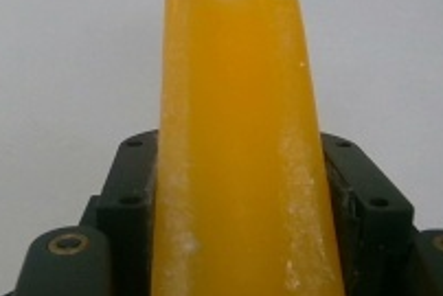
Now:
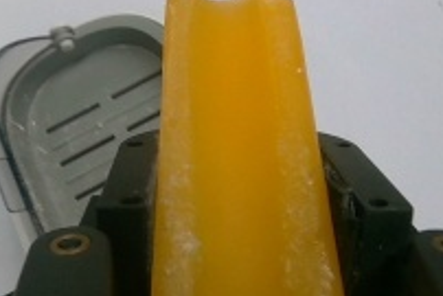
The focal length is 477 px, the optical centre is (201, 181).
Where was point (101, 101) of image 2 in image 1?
out of view
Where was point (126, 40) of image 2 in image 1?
out of view
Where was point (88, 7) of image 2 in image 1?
out of view
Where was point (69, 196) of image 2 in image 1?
out of view
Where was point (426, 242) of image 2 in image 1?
on the gripper
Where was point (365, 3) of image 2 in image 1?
out of view
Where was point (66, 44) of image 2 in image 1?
out of view
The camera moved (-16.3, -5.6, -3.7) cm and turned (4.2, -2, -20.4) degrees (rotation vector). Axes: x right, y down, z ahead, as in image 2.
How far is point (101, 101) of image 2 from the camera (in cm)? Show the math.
Same point in image 1: out of view, so can't triangulate
Depth by eye: about 20.1 cm
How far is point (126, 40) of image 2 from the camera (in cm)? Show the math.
Same point in image 1: out of view, so can't triangulate
Depth by eye: about 20.2 cm
